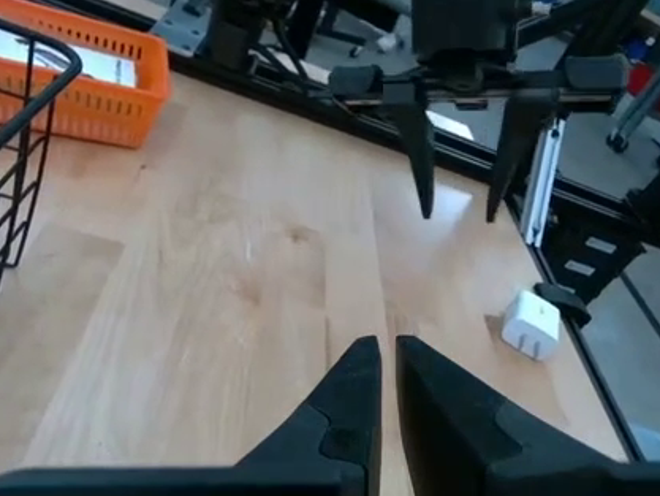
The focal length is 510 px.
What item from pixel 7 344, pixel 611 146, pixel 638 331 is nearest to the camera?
pixel 7 344

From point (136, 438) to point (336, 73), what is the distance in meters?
0.250

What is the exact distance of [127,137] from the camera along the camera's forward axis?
16.04 inches

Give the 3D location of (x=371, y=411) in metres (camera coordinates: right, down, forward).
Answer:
(0.006, 0.023, 0.072)

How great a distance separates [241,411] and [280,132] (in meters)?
0.334

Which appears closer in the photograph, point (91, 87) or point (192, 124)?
point (91, 87)

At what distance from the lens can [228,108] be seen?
0.534m

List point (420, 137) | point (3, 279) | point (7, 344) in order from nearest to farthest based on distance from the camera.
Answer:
point (7, 344)
point (3, 279)
point (420, 137)

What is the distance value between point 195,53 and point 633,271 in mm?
2724

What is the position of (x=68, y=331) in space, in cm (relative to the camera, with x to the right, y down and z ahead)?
(-13.9, 4.5, 27.3)

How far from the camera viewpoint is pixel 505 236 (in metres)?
0.549

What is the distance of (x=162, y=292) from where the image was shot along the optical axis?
12.50 inches

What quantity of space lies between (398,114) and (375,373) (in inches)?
10.75

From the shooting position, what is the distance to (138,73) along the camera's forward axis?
0.459 m

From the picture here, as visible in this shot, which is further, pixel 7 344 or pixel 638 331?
pixel 638 331

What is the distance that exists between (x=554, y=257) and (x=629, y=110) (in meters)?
4.144

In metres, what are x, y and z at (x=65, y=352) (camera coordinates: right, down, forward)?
(-0.136, 0.054, 0.263)

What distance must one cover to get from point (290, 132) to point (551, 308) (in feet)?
1.015

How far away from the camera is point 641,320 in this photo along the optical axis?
228.9cm

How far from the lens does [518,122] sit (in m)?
0.314

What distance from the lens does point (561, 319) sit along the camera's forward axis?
46.4 cm

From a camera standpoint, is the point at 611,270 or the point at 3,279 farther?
the point at 611,270

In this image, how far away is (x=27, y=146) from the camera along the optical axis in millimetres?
228
